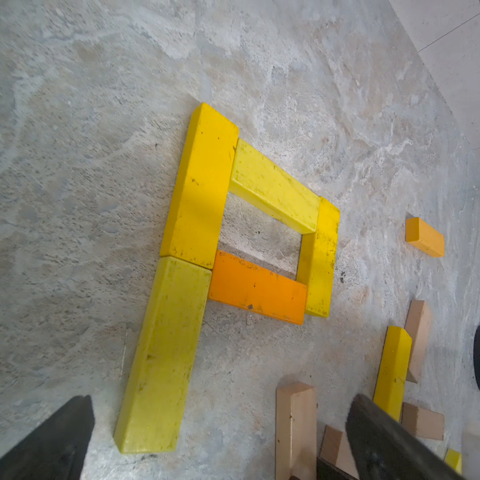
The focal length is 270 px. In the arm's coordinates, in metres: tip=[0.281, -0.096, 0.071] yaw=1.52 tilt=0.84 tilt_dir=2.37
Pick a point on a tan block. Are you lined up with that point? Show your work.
Tan block: at (295, 424)
Spot straight below the gripper: (165, 372)
Gap right in the image ≈ 0.098 m
Gap up in the image ≈ -0.049 m
Image right, in the arm's axes = (cos(yaw), sin(yaw)) = (cos(1.52), sin(1.52)) = (0.051, 0.999)
Image up, in the arm's axes = (-sin(yaw), cos(yaw)) = (-0.999, 0.051)
Move = gap right × image right + gap up × image up = 0.098 × (0.051, 0.999) + (-0.049) × (-0.999, 0.051) = (0.054, 0.095) m
Target = tip + move = (0.281, -0.096) + (0.054, 0.095) = (0.335, -0.001) m
Length of the move = √(0.054² + 0.095²) = 0.109 m
Lined up (within 0.02 m)? 0.109 ≥ 0.02, so no
